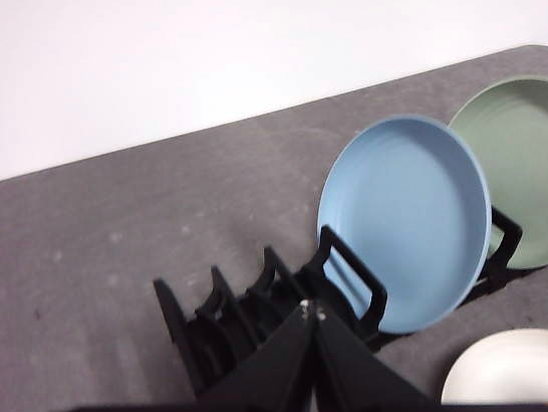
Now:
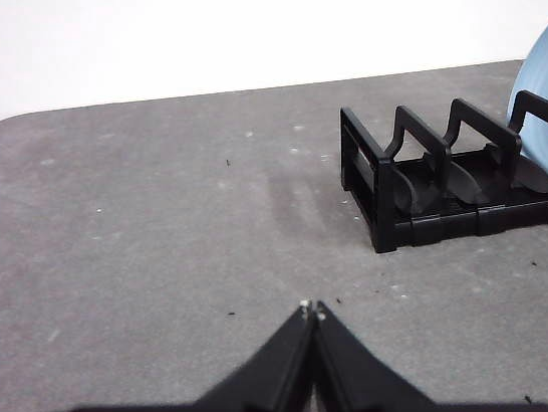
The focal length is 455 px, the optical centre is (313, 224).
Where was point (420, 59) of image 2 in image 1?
[238, 108]
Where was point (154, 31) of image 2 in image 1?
out of view
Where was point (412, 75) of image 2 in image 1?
[232, 130]
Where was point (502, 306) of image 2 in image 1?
out of view
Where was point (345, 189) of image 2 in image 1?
[173, 340]
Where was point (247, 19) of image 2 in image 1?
[31, 96]
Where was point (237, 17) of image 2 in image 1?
[17, 96]
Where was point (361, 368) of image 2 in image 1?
on the gripper
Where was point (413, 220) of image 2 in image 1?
hidden
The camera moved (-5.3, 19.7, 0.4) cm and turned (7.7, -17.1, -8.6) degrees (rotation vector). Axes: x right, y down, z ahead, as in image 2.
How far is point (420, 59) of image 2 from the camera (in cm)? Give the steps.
In image 1: (238, 108)
Lens distortion: small
With the camera's turn undone = (238, 108) rotated by (-7.7, 17.1, 8.6) degrees = (388, 172)
Shift in y = 172 − 59 = 113 px
Pixels from centre = 172 − 224 = -52 px
Depth = (focal length × move down − pixels from centre × move ahead) / shift = (455 × 19.7 − (-52) × 0.4) / 113 = (8963.5 − (-20.8)) / 113 = 8984.3 / 113 = 79.5 cm
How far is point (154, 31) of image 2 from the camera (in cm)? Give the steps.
In image 1: out of view, so can't triangulate
Estimated depth ≈ 69.7 cm
